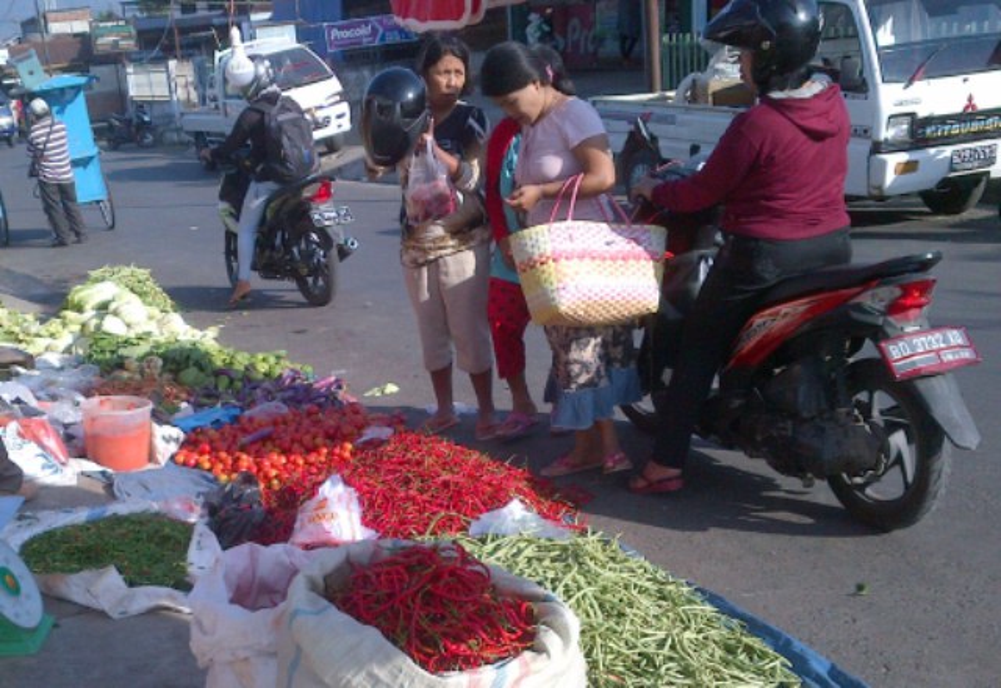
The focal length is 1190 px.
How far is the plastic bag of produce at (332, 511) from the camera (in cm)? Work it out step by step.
Opposite edges: (290, 536), (377, 536)
Actual size ≈ 31.9 cm
Apparent size = 377 - 290 = 87 px
Distance = focal length × actual size / apparent size = 1190 × 31.9 / 87 = 436.3 cm
